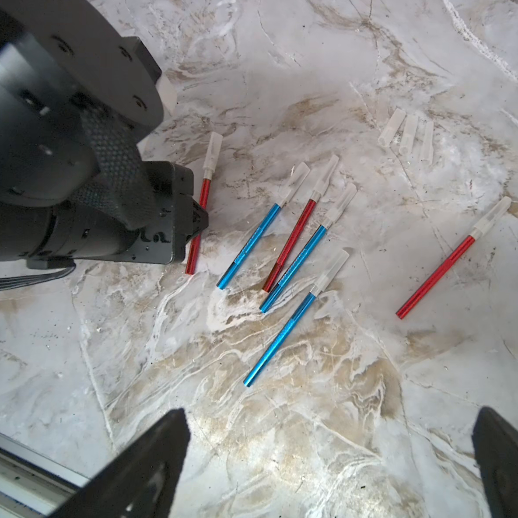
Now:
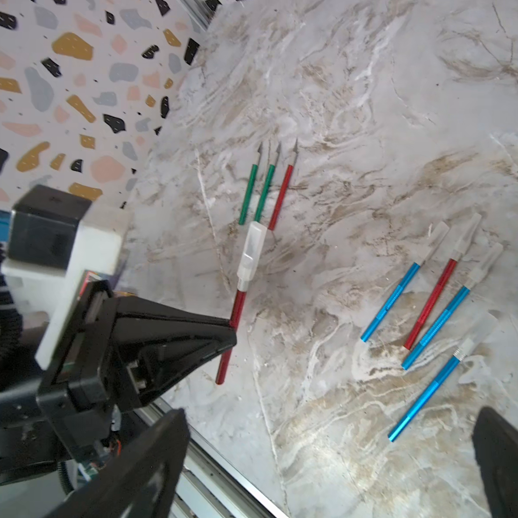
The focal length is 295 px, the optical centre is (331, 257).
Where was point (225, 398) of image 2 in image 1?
[38, 379]
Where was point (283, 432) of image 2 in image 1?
[121, 403]
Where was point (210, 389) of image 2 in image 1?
[14, 371]
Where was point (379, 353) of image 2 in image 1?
[237, 299]
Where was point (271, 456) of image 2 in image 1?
[105, 435]
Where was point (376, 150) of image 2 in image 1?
[239, 86]
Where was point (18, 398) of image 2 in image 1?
out of view
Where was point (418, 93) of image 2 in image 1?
[285, 32]
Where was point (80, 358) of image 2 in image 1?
out of view
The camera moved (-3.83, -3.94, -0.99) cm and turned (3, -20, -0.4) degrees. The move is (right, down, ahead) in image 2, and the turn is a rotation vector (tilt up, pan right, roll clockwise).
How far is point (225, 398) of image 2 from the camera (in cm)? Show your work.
Same point in image 1: (38, 379)
Lens distortion: small, but non-square pixels can throw off triangulation
Depth by eye ≈ 37.1 cm
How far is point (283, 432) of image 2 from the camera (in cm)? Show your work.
Same point in image 1: (121, 403)
Lens distortion: small, but non-square pixels can throw off triangulation
Depth by eye ≈ 32.6 cm
